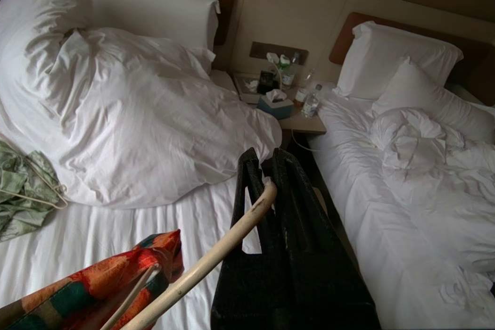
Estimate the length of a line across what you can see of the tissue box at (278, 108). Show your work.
Real size ≈ 18.7 cm
Edge pixels: (257, 105), (292, 110)
Size in the image = sqrt((292 - 257)^2 + (110 - 105)^2) = 35 px
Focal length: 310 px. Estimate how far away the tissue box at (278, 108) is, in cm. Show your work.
Distance = focal length * real size / size in the image = 310 * 18.7 / 35 = 165.6 cm
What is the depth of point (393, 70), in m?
1.765
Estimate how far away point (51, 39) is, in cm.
82.2
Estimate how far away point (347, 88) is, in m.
1.794
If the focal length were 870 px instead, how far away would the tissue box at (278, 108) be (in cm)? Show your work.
Distance = focal length * real size / size in the image = 870 * 18.7 / 35 = 464.8 cm
